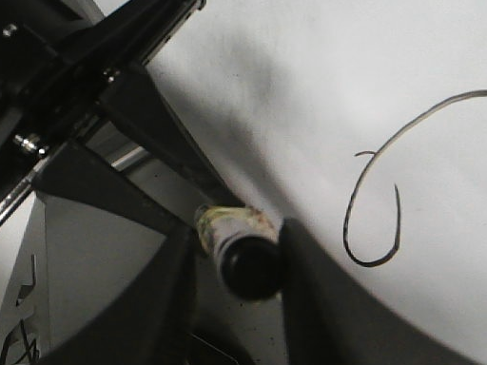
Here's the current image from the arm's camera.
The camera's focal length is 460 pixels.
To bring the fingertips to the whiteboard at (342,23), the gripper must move 6 centimeters right, 4 centimeters up and 16 centimeters forward.
